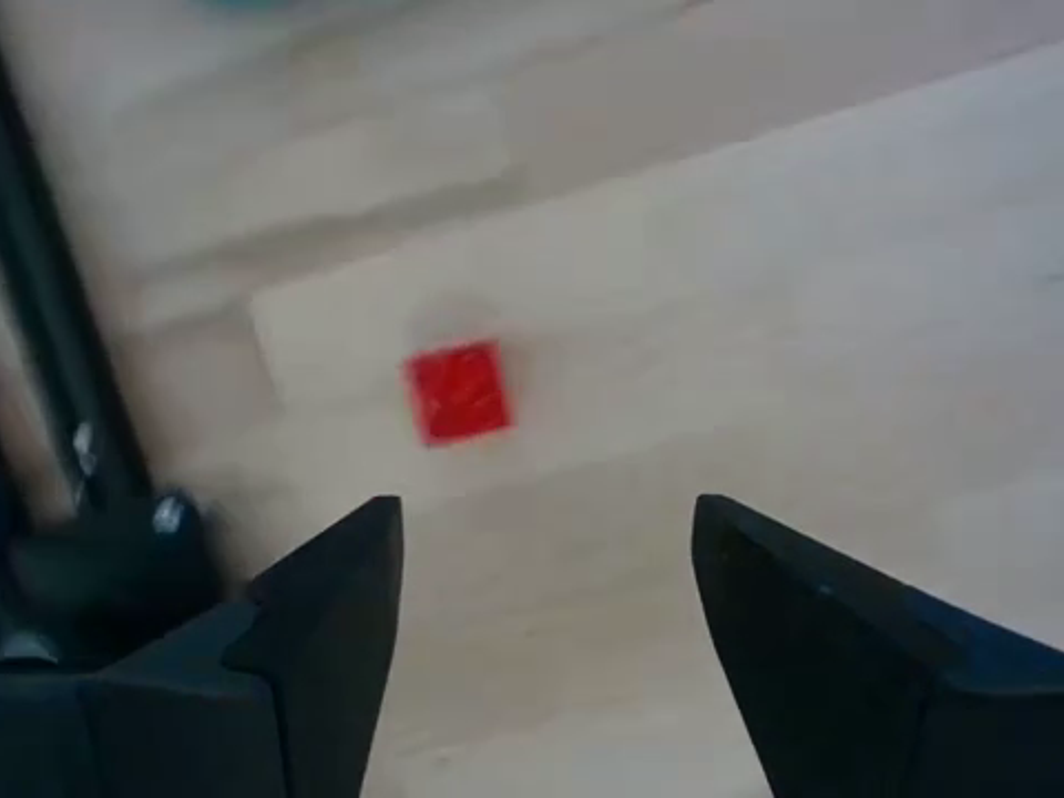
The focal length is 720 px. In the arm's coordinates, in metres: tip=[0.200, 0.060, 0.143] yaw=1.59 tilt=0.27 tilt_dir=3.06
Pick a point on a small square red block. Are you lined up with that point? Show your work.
Small square red block: pixel (453, 375)
Spot straight below the gripper: (492, 430)
Gap right in the image: about -0.013 m
Gap up in the image: about 0.018 m
Image right, in the arm's axes = (cos(yaw), sin(yaw)) = (cos(1.59), sin(1.59)) = (-0.019, 1.000)
Image up, in the arm's axes = (-sin(yaw), cos(yaw)) = (-1.000, -0.019)
Move = gap right * image right + gap up * image up = -0.013 * (-0.019, 1.000) + 0.018 * (-1.000, -0.019) = (-0.018, -0.013) m
New position = tip + move = (0.200, 0.060) + (-0.018, -0.013) = (0.182, 0.047) m
Length of the move = sqrt((-0.018)^2 + (-0.013)^2) = 0.022 m
Lined up (within 0.02 m)? 0.022 >= 0.02, so no
